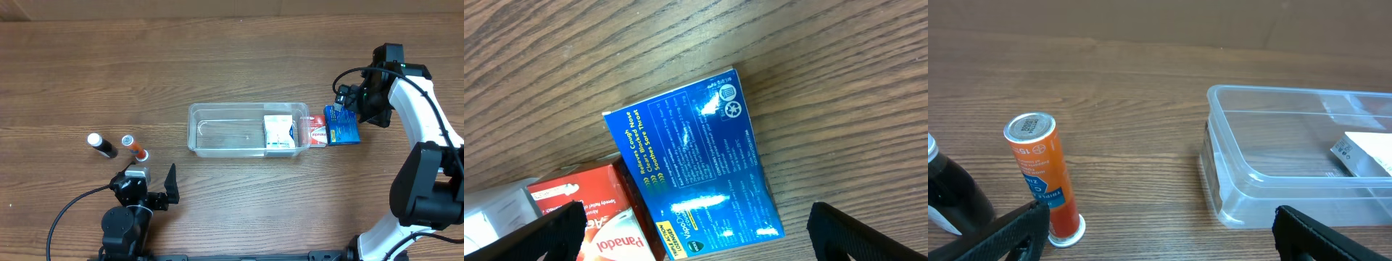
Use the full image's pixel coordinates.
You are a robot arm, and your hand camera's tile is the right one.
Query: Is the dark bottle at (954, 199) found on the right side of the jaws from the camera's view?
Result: No.
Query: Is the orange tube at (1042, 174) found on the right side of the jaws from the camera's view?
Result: No.
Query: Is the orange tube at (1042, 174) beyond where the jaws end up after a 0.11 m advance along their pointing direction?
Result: No.
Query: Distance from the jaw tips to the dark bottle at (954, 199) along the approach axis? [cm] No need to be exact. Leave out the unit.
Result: 6
